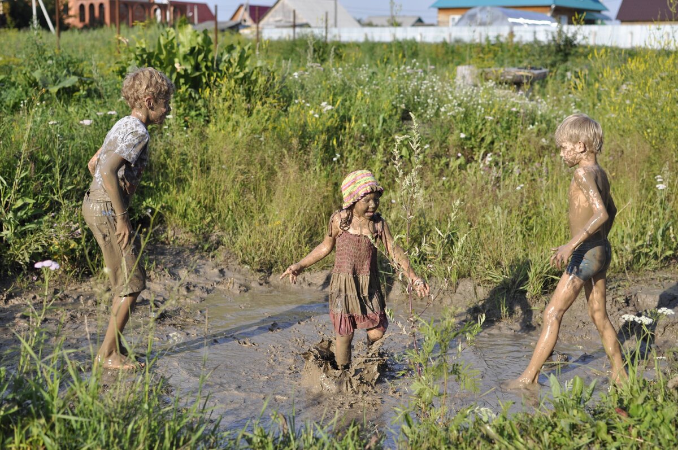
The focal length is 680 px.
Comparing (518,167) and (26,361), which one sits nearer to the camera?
(26,361)

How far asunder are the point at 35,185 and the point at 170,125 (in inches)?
83.9

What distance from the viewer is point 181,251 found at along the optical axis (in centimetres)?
653

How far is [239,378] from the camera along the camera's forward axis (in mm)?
4332

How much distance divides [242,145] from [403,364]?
3.70 m

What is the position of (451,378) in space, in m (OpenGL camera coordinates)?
(0.71, -0.98, -4.36)

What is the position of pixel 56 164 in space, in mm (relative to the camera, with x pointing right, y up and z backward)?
(-2663, 569, -6441)

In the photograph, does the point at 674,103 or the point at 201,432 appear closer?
the point at 201,432

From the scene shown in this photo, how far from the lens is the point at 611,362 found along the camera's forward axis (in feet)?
13.3

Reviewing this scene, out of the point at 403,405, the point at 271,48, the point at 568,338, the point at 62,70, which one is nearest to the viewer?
the point at 403,405

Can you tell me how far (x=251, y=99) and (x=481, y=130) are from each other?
2.88 m

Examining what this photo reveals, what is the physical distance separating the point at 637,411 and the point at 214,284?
3846mm

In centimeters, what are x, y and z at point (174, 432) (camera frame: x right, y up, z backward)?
(-70, -88, -289)

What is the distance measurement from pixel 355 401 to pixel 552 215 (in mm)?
3247

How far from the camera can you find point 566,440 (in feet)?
9.95

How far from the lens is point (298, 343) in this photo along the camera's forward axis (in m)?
4.98

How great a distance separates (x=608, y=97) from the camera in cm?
925

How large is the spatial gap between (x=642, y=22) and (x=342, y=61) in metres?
35.6

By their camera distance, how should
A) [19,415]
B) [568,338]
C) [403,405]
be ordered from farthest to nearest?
[568,338] → [403,405] → [19,415]

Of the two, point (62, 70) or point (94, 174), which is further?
point (62, 70)

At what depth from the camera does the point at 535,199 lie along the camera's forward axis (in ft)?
22.8

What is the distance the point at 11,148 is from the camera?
6203 millimetres

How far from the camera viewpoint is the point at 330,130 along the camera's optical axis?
8.00m
